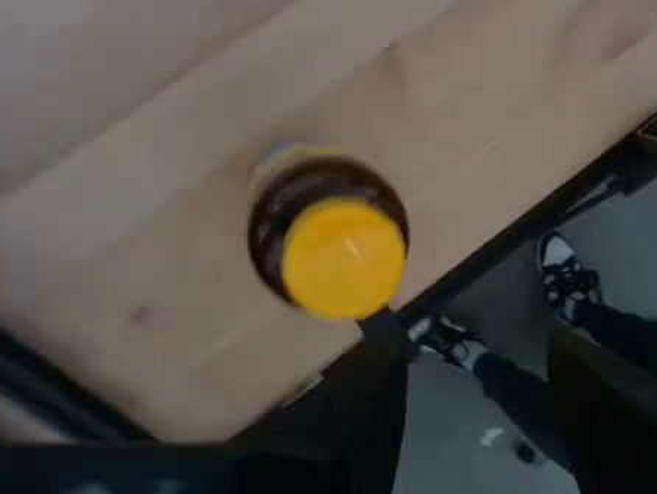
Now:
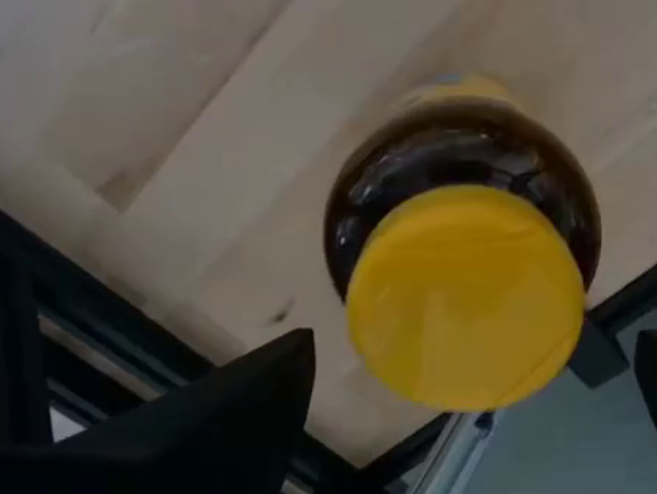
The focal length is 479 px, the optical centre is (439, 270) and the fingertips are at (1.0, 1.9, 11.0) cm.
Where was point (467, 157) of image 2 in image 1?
[341, 187]
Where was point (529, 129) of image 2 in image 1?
[373, 175]
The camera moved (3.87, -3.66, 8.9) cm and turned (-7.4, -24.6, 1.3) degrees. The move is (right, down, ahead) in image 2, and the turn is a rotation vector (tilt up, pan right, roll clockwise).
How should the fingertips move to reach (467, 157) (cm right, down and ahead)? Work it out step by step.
In image 1: (341, 187)
Lens distortion: small
With the camera's turn undone = (341, 187) rotated by (7.4, 24.6, -1.3) degrees = (548, 120)
Parallax in x = 548 - 467 = 81 px
Pixels from centre = 548 - 439 = 109 px
Depth = (focal length × move right - pixels from centre × move ahead) / parallax = (479 × 3.87 - 109 × 8.9) / 81 = (1853.73 - 970.1) / 81 = 883.63 / 81 = 10.9 cm
Right of the camera = (x - centre x) × depth / focal length = (467 - 439) × 10.9 / 479 = 0.6 cm
Down from the camera = (y - centre y) × depth / focal length = (157 - 270) × 10.9 / 479 = -2.6 cm
Offset = (right, down, depth) - fingertips = (0.6, -2.6, 10.9) - (1.0, 1.9, 11.0) = (-0.4, -4.5, -0.1) cm
Between the fingers? no
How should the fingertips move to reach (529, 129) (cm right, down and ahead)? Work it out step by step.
In image 1: (373, 175)
Lens distortion: small
With the camera's turn undone = (373, 175) rotated by (7.4, 24.6, -1.3) degrees = (582, 102)
Parallax in x = 582 - 529 = 53 px
Pixels from centre = 582 - 439 = 143 px
Depth = (focal length × move right - pixels from centre × move ahead) / parallax = (479 × 3.87 - 143 × 8.9) / 53 = (1853.73 - 1272.7) / 53 = 581.03 / 53 = 11.0 cm
Right of the camera = (x - centre x) × depth / focal length = (529 - 439) × 11.0 / 479 = 2.1 cm
Down from the camera = (y - centre y) × depth / focal length = (129 - 270) × 11.0 / 479 = -3.2 cm
Offset = (right, down, depth) - fingertips = (2.1, -3.2, 11.0) - (1.0, 1.9, 11.0) = (1.1, -5.1, 0.0) cm
Between the fingers? no
